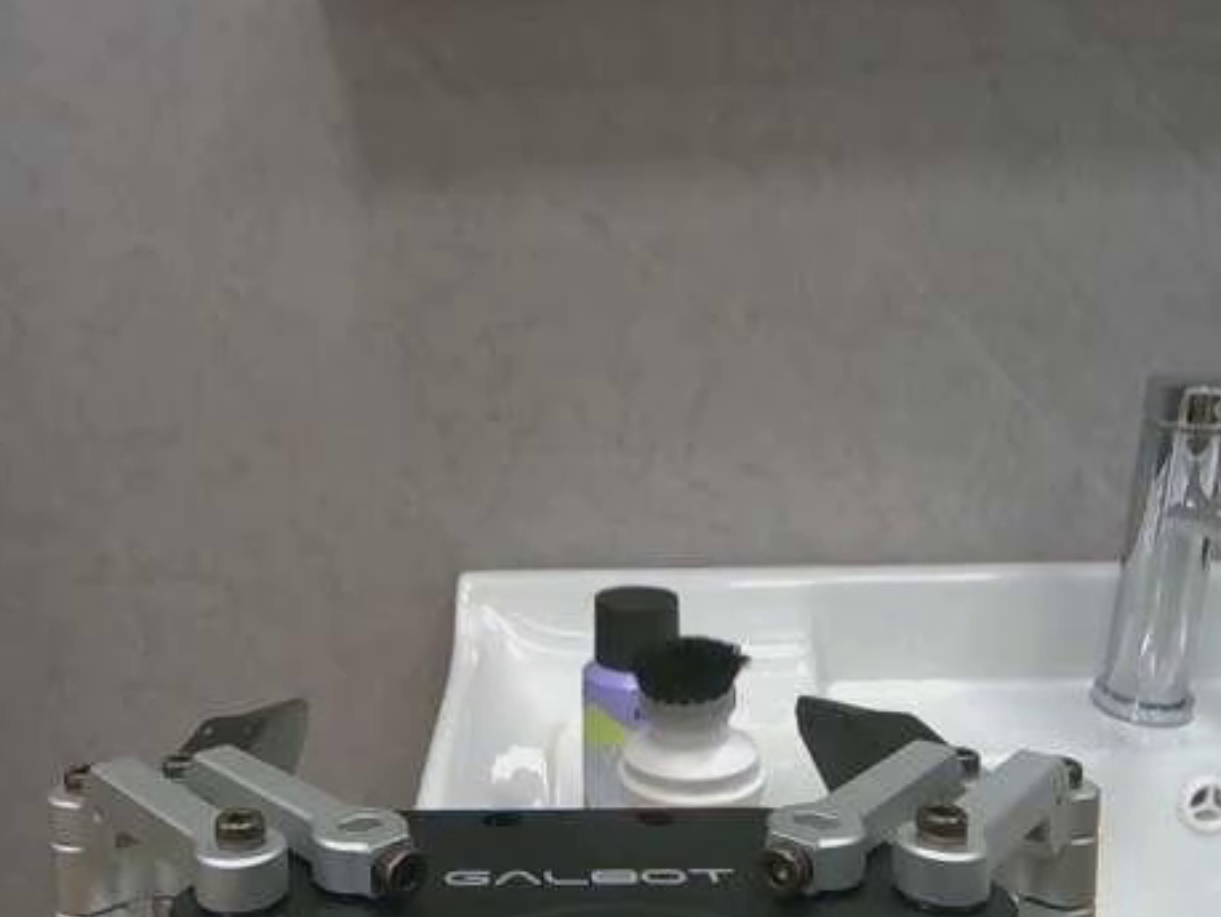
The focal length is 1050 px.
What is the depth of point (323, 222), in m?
0.63
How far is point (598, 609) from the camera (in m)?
0.42
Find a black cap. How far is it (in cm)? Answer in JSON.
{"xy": [635, 617], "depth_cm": 41.2}
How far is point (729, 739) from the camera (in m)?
0.28
